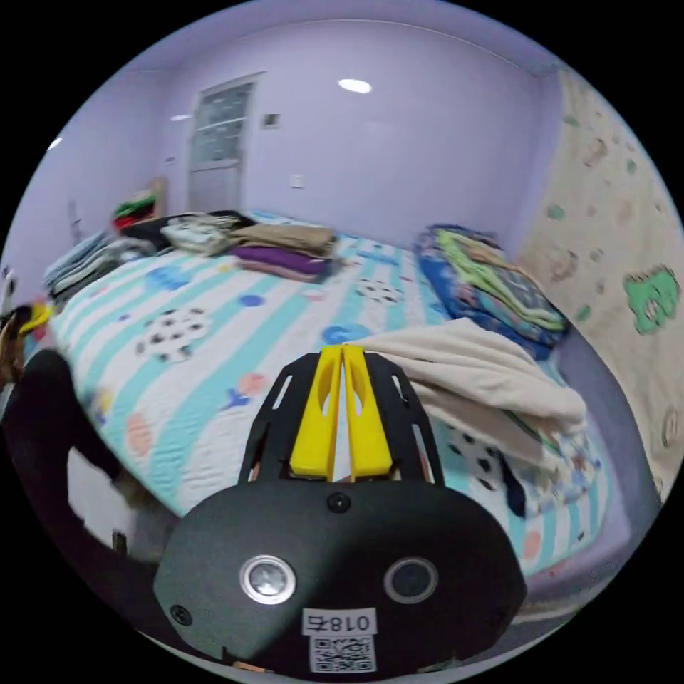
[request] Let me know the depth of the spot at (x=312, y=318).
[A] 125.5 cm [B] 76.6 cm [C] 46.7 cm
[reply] C
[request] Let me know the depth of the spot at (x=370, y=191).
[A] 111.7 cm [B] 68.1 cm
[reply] A
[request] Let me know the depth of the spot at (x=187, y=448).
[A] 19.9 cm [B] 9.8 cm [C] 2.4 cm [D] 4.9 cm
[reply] A
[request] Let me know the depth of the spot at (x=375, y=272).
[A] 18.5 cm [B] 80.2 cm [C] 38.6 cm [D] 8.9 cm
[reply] B
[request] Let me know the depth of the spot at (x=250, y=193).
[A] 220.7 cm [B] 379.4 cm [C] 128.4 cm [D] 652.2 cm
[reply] C
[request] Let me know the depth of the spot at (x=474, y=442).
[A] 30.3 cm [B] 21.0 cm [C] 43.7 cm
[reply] A
